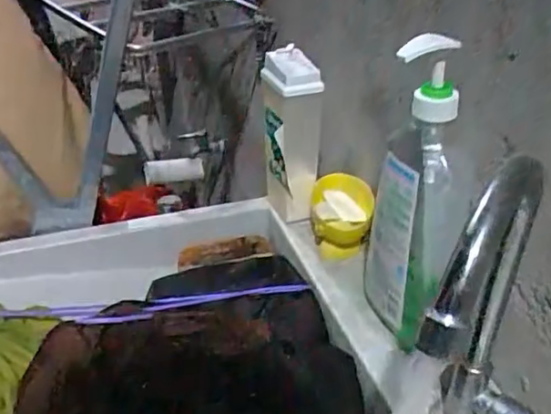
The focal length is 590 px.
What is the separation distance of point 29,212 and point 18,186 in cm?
3.8

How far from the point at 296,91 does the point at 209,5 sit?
0.431 m

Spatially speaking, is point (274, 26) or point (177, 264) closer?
point (177, 264)

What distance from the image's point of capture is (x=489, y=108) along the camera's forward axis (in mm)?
454

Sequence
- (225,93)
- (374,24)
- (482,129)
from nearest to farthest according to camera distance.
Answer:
(482,129) < (374,24) < (225,93)

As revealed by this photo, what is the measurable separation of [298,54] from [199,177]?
3.604 ft

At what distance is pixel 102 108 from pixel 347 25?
59.2cm

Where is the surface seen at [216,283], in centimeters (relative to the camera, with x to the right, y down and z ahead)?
(-6.8, 8.7, 67.3)

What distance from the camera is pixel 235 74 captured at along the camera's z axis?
3.733 ft

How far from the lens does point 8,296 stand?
2.293 feet

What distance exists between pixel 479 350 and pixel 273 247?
0.292 metres

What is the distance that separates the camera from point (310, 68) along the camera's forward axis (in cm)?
60.9

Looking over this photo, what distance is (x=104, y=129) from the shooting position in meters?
1.120

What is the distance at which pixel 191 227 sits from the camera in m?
0.720

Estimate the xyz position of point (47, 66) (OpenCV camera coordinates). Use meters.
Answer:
(-0.241, -0.149, 0.622)

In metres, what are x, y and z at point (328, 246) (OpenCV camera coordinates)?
(0.058, 0.043, 0.642)

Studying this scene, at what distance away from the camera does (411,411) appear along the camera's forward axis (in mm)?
492

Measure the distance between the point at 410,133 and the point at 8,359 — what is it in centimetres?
38.7

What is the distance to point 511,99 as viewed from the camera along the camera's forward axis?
1.462 feet

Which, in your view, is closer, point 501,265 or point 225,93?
point 501,265

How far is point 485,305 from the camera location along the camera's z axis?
0.403m

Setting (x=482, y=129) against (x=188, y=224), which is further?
(x=188, y=224)

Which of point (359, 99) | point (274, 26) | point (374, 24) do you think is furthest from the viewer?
point (274, 26)
